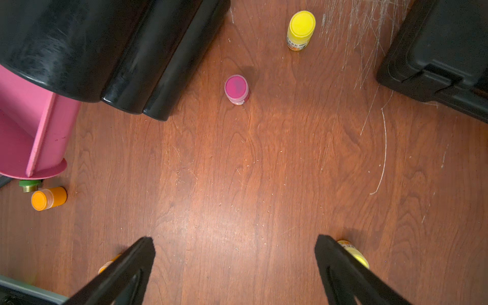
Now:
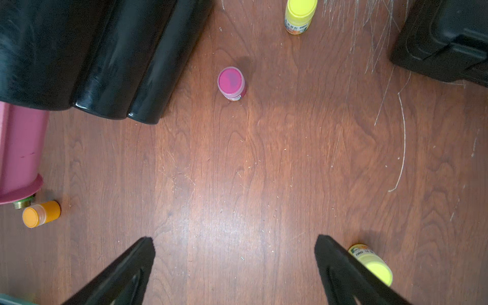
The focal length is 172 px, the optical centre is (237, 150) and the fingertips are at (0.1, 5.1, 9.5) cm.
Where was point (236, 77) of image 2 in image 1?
[241, 84]
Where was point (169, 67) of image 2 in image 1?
[182, 70]
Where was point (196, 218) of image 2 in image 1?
[196, 210]
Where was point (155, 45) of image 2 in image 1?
[172, 51]
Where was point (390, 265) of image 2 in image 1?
[369, 260]
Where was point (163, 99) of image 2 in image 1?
[174, 99]
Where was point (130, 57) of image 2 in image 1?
[151, 60]
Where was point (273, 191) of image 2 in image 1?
[268, 189]
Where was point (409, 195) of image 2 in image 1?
[388, 198]
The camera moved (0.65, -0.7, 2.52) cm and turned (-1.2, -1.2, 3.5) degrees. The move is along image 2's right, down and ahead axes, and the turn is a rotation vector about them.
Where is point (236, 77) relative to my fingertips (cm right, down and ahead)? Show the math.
In image 1: (241, 84)
Lens distortion: small
Corrected for the turn = (241, 84) rotated by (1.2, 1.2, -3.5) degrees = (240, 80)
Parallax in x = 240 - 236 = 4 px, too small to triangulate
Depth by eye ≈ 20.9 cm
Right of the camera ≈ 0.0 cm
Down from the camera ≈ -8.3 cm
Offset = (right, down, depth) - fingertips = (0.0, -8.3, 20.9) - (0.1, 5.1, 9.5) = (-0.1, -13.4, 11.4) cm
Would the fingertips close on that exact spot? no
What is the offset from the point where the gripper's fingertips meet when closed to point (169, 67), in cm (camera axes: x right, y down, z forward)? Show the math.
In image 1: (182, 70)
Lens distortion: small
Corrected for the turn = (182, 70) rotated by (1.2, 1.2, -3.5) degrees = (181, 70)
Parallax in x = 181 - 169 = 12 px
Pixels from centre = 181 - 237 = -56 px
Depth = (focal length × move right - pixels from centre × move ahead) / parallax = (172 × 0.65 - (-56) × 2.52) / 12 = (111.8 - (-141.12)) / 12 = 252.92 / 12 = 21.1 cm
Right of the camera ≈ -8.3 cm
Down from the camera ≈ -9.5 cm
Offset = (right, down, depth) - fingertips = (-8.3, -9.5, 21.1) - (0.1, 5.1, 9.5) = (-8.4, -14.6, 11.6) cm
Would the fingertips close on that exact spot? no
